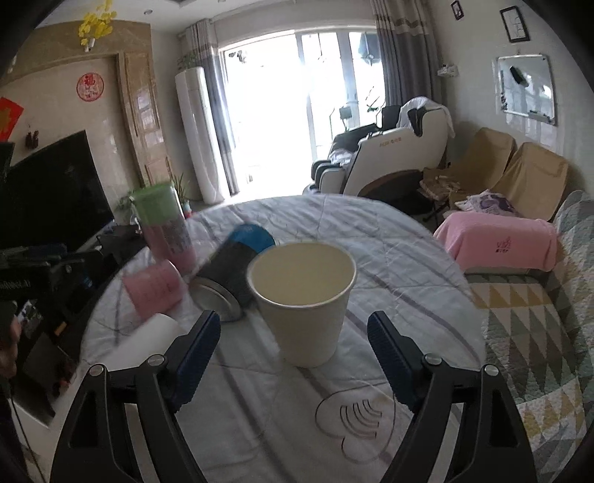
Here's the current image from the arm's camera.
The point at [331, 261] — depth, in feet?
=> Its depth is about 0.5 feet.
The point at [338, 279] — depth, in feet?
=> Its depth is about 0.5 feet.
The point at [403, 435] — depth, in feet?
=> Its depth is about 0.4 feet.
The point at [456, 103] — depth, in feet?
=> Its depth is about 4.9 feet.
The point at [138, 236] — depth, in feet?
=> Its depth is about 5.1 feet.
